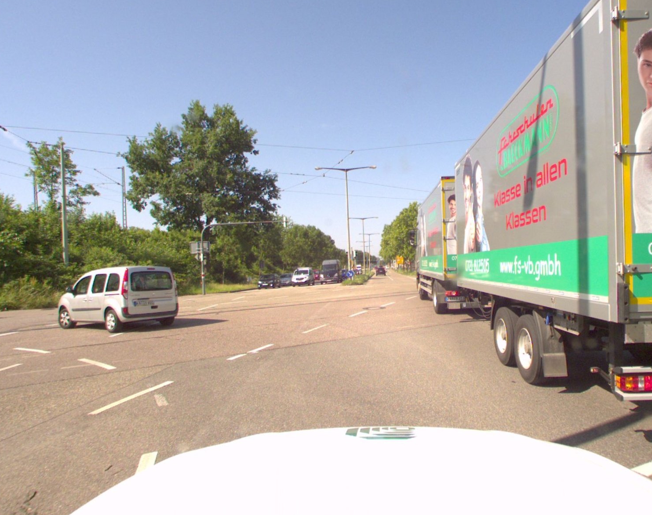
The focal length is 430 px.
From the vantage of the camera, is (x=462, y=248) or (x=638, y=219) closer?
(x=638, y=219)

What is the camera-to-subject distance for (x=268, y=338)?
9928 mm

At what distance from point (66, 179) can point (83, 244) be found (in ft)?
17.2

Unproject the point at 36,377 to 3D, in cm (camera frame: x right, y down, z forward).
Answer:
(-469, 196, 761)

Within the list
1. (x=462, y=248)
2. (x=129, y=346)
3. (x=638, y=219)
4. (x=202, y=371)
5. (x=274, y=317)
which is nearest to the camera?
(x=638, y=219)

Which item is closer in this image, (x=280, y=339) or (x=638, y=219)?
(x=638, y=219)

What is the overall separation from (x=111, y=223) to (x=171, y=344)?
132ft

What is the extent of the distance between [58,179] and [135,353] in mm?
31832

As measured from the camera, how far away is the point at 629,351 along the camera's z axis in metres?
4.74

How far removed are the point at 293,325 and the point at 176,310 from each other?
11.4 feet

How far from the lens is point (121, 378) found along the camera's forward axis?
698 cm

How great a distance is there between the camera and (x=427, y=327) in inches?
393

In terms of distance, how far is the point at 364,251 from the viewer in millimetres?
72554

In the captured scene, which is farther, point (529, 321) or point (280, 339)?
point (280, 339)

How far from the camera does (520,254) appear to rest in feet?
16.3

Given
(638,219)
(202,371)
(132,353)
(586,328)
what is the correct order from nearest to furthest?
(638,219), (586,328), (202,371), (132,353)

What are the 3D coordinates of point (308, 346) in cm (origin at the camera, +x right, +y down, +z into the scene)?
(-30, 176, 860)

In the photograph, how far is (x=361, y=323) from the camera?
11.3 m

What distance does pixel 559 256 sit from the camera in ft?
12.9

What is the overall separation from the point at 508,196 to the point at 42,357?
9.51 meters

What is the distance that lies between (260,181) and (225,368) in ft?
155

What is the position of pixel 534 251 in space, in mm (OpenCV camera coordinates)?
(2351, -67, 4523)

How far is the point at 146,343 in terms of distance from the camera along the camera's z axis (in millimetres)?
10454
